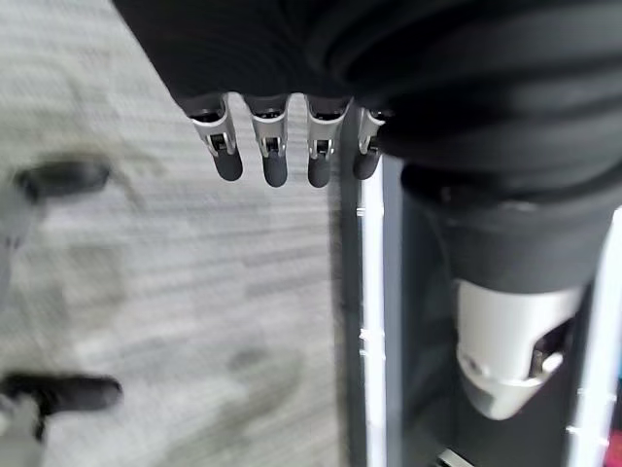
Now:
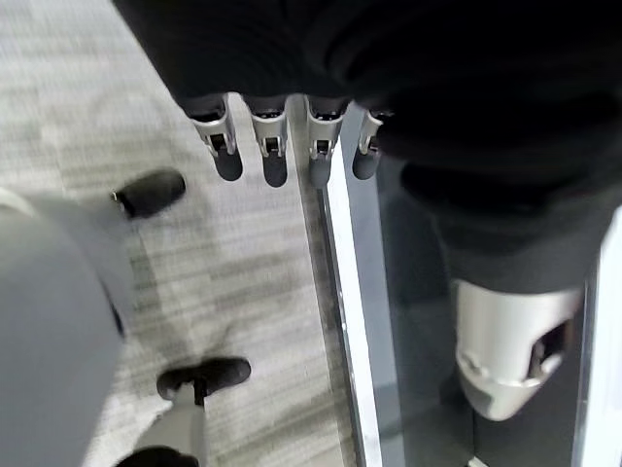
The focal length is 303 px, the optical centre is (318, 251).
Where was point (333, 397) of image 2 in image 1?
[333, 389]
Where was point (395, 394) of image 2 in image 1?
[398, 390]
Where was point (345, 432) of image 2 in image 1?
[341, 424]
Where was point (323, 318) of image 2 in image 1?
[332, 314]
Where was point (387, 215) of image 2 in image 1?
[408, 221]
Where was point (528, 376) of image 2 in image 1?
on the gripper
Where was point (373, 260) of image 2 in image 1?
[394, 260]
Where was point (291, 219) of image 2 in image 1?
[315, 217]
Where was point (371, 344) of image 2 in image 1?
[384, 338]
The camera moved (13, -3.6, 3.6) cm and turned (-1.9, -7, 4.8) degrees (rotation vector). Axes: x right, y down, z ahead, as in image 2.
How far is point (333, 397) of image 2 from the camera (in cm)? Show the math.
Same point in image 1: (333, 389)
Lens distortion: small
Without the rotation = (333, 389) rotated by (1.9, 7, -4.8) degrees = (381, 376)
Parallax in x = 381 − 333 = 48 px
Pixels from centre = 381 − 318 = 63 px
Depth = (focal length × move right − pixels from centre × move ahead) ÷ parallax = (303 × 13 − 63 × 3.6) ÷ 48 = (3939 − 226.8) ÷ 48 = 3712.2 ÷ 48 = 77.3 cm
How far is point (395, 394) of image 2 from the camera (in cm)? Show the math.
Same point in image 1: (398, 390)
Lens distortion: small
Without the rotation = (398, 390) rotated by (1.9, 7, -4.8) degrees = (449, 375)
Parallax in x = 449 − 395 = 54 px
Pixels from centre = 449 − 318 = 131 px
Depth = (focal length × move right − pixels from centre × move ahead) ÷ parallax = (303 × 13 − 131 × 3.6) ÷ 54 = (3939 − 471.6) ÷ 54 = 3467.4 ÷ 54 = 64.2 cm
